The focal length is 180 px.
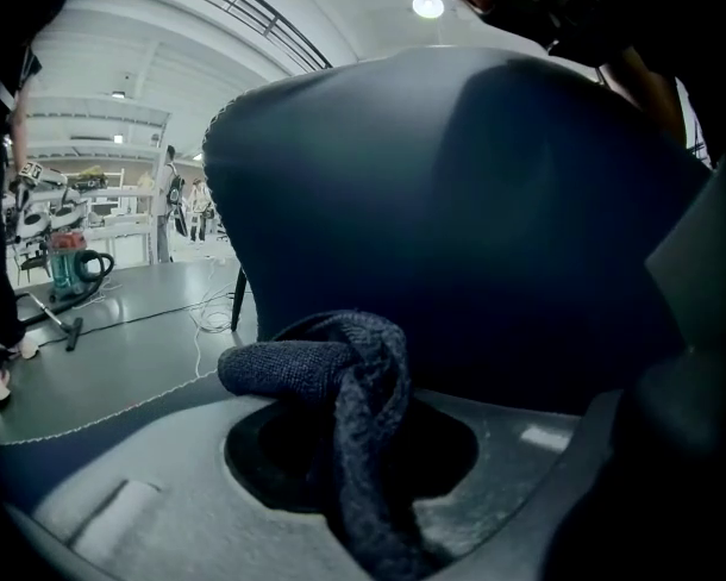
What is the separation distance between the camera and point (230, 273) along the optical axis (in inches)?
58.71

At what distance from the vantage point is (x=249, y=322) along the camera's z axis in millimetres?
894

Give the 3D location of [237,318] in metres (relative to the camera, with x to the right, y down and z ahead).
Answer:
(-0.629, 0.141, 0.780)

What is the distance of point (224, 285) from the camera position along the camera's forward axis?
1218 mm

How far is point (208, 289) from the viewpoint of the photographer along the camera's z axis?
107.7 cm

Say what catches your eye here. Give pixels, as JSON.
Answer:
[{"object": "cloth", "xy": [325, 364]}]

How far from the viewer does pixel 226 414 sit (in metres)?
0.071

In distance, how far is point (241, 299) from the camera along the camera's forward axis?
2.452 ft

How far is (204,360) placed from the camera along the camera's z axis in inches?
21.80

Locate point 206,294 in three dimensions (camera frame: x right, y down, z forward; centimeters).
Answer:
(-109.6, 2.8, 101.0)

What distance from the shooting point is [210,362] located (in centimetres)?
55.7
